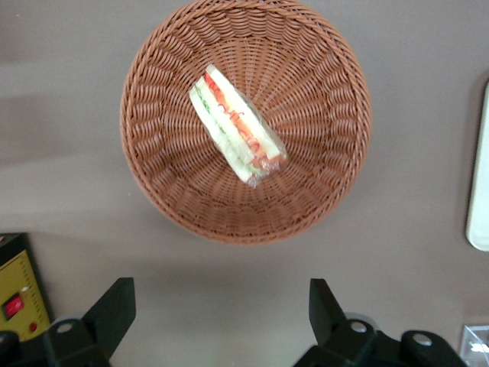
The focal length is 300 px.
Straight-line range from the fingertips to the basket weave @ (277, 50): 29.3 centimeters.
